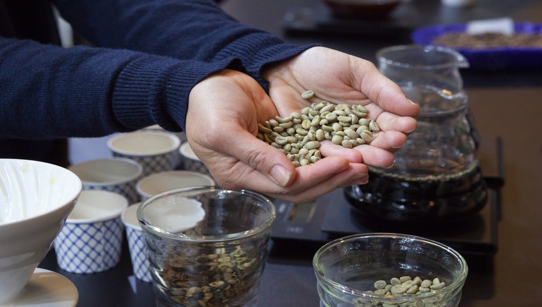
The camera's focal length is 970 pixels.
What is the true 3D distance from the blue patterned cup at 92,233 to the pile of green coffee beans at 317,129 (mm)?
175 mm
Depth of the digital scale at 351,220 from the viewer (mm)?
721 mm
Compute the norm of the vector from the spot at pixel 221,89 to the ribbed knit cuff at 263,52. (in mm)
103 mm
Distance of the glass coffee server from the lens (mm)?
727 mm
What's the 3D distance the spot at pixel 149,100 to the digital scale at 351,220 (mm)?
177 mm
